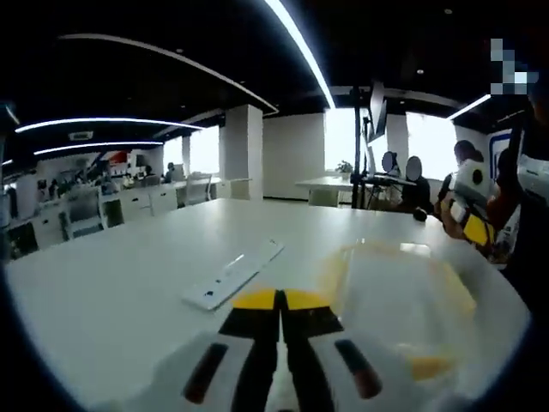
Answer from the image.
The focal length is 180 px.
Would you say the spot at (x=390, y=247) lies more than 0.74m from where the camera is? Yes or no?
No
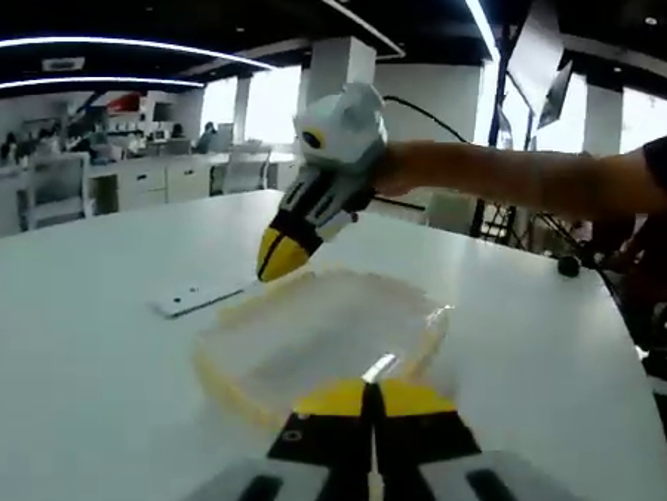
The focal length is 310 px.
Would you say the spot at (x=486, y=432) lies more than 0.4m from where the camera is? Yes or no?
No
